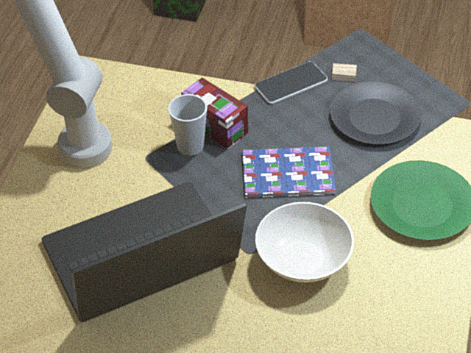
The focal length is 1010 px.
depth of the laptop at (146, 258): 6 ft.
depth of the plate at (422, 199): 6 ft.
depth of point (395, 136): 7 ft.
